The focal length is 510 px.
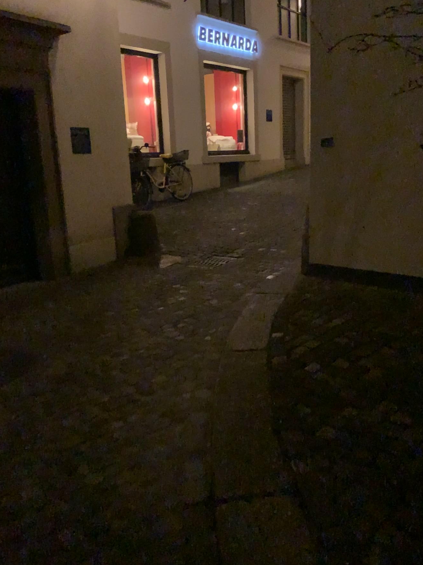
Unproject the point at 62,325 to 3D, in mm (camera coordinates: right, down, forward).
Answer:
(-1174, 336, 4037)

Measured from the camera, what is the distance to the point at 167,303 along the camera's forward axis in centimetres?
436

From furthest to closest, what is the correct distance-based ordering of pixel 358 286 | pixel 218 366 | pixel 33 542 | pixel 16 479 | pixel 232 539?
pixel 358 286, pixel 218 366, pixel 16 479, pixel 33 542, pixel 232 539

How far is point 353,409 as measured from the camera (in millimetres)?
2311

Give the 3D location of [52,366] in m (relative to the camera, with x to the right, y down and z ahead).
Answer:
(-1.01, 0.53, 3.28)

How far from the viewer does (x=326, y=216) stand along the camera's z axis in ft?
14.5

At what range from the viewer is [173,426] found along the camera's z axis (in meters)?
2.51

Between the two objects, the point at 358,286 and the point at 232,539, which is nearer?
the point at 232,539

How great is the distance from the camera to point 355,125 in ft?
13.3

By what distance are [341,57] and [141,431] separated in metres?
3.22

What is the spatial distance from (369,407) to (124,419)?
3.91 ft

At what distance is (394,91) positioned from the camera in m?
3.76

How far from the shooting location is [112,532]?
1.84 meters

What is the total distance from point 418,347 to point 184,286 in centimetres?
241

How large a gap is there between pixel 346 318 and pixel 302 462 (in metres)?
1.64

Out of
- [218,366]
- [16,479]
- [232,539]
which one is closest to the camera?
[232,539]

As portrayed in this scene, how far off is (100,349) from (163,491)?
5.22 ft

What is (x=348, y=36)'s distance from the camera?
391 centimetres

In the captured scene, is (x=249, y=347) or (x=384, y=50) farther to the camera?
(x=384, y=50)

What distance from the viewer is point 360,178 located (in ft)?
13.5

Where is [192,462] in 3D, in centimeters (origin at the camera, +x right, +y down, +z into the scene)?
(-8, 78, 224)

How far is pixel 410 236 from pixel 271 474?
2563 millimetres
